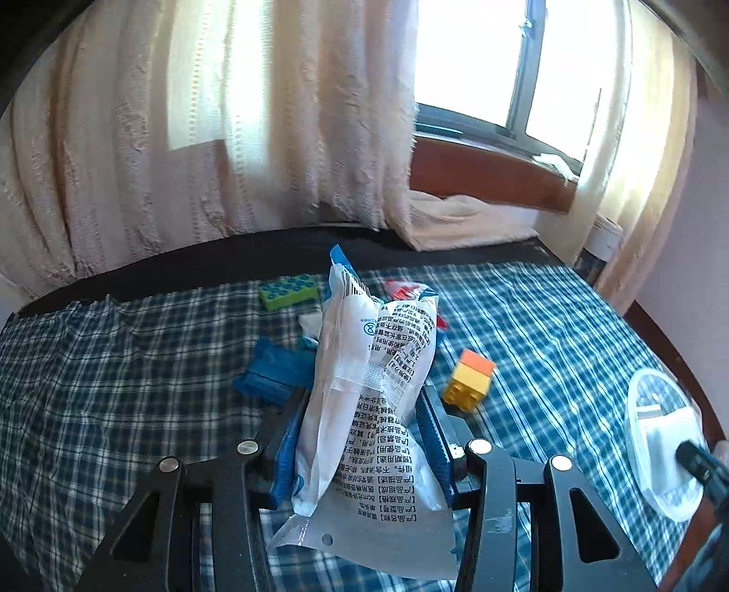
Question: Need depth of the blue pouch from the camera. [mm]
Answer: 210 millimetres

Question: How far is point (283,488) from me, looking through this camera? [mm]
Answer: 71 millimetres

Question: The white printed plastic packet is how far from the camera? [mm]
Answer: 103 millimetres

Question: I need to know if the green block is closer than 160 millimetres to the camera.
Answer: no

